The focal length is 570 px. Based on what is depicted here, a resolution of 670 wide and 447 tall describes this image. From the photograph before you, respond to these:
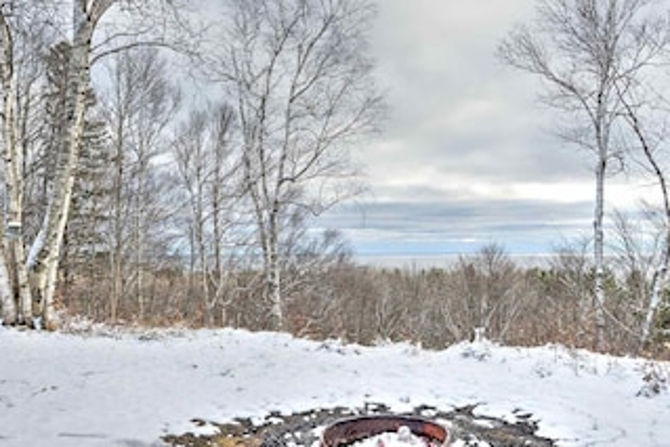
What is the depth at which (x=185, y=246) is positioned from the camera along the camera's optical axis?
63.2 feet

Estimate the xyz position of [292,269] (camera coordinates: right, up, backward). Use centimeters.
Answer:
(-128, -140, -1661)

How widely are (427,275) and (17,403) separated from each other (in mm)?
27587

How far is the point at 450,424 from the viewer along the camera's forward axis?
4747 mm

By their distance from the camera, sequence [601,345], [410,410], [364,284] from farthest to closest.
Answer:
[364,284] > [601,345] > [410,410]

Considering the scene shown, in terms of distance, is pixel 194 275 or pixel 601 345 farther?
pixel 194 275

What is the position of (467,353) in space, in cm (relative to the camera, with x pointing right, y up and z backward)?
(171, -172, -747)

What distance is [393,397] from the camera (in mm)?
5683

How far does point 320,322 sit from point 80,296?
25.0 feet

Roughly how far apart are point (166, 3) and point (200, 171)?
9.96m

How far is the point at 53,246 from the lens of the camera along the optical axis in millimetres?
8143

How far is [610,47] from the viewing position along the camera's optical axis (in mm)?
11735

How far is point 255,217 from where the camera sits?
1464 centimetres

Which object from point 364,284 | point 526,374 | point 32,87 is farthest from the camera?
point 364,284

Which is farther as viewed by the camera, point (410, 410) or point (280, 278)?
point (280, 278)

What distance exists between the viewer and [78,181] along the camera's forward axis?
1830 cm

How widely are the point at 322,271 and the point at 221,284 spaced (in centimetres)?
436

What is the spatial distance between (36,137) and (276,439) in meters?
14.3

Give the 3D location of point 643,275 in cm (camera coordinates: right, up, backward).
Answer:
(700, -123, -1326)

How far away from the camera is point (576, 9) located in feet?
39.4

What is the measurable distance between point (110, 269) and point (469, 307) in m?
14.3

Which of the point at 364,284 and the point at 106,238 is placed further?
the point at 364,284

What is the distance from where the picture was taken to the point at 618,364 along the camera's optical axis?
6.92m
